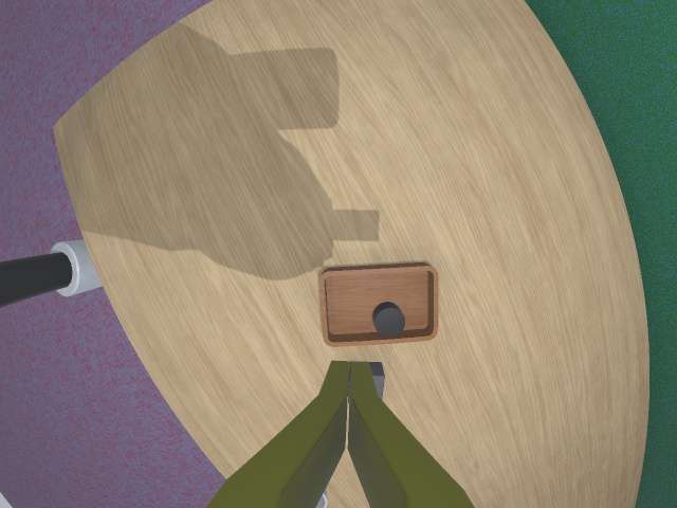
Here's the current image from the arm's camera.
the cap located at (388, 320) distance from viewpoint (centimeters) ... 37.1
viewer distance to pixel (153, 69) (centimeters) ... 37.4
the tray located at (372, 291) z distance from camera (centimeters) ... 39.8
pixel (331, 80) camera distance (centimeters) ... 37.4
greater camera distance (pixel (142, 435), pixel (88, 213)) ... pixel (142, 435)
